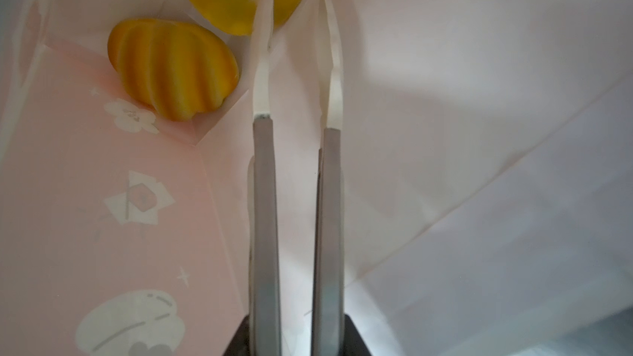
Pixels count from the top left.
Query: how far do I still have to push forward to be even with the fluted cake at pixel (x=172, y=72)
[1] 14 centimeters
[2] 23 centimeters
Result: [1] 14 centimeters
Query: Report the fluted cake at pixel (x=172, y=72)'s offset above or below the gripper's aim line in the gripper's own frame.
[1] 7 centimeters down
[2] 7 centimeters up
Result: [2] 7 centimeters up
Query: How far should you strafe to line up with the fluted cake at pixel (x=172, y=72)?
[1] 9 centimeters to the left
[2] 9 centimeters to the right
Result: [1] 9 centimeters to the left
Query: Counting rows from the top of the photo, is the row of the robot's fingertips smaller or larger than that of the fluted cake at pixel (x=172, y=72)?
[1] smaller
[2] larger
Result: [2] larger
